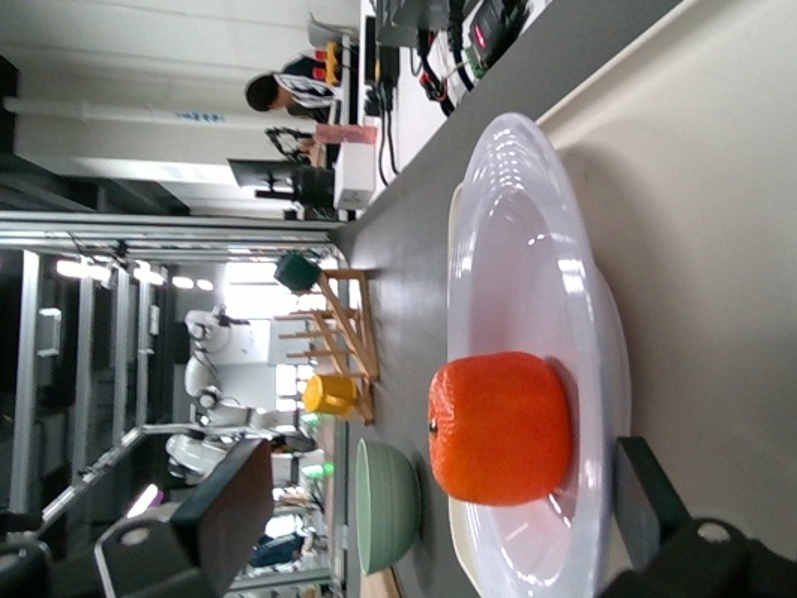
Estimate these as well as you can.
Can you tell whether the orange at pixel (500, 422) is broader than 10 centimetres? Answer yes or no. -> no
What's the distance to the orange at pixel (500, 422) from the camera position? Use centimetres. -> approximately 24 centimetres
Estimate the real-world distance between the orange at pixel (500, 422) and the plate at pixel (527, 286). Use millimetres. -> approximately 91 millimetres
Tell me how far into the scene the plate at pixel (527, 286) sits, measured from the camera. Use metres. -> approximately 0.31 metres
